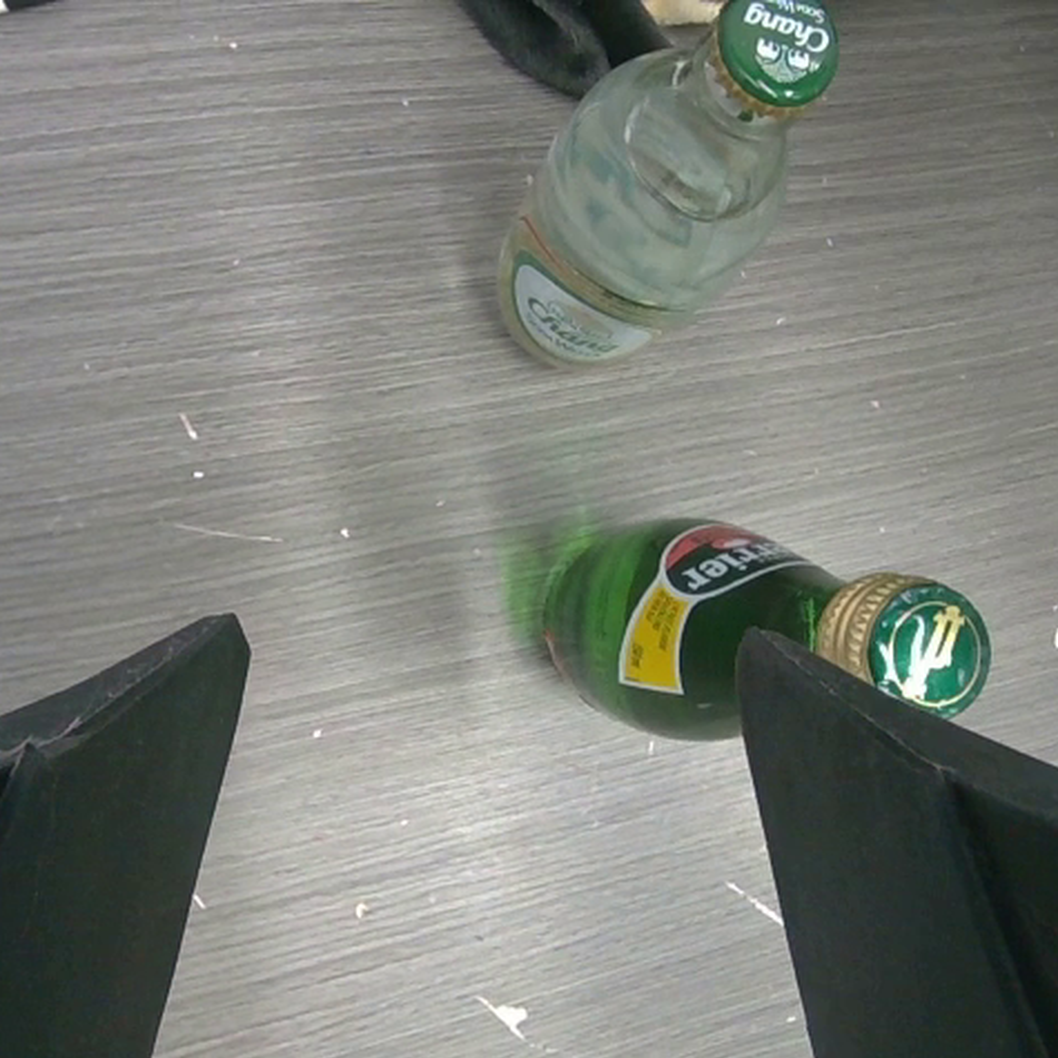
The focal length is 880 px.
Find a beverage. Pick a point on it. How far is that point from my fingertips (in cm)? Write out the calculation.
Where the fingertips would meet: at (488, 638), depth ~ 14.9 cm
Beverage: at (658, 190), depth ~ 20.2 cm
Ahead = object depth - fingertip depth = 20.2 - 14.9 = 5.3 cm
Right of the fingertips ~ 3.9 cm
Down from the fingertips ~ -9.8 cm
Total distance = sqrt(ahead**2 + right**2 + down**2) = sqrt(5.3**2 + 3.9**2 + (-9.8)**2) = 11.8 cm
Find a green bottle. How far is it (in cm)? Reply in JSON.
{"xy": [651, 602], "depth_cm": 22.6}
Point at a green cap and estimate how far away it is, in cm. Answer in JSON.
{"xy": [776, 45], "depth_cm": 17.5}
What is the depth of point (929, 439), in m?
0.368
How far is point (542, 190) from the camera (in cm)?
24.4
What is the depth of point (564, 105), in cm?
34.5
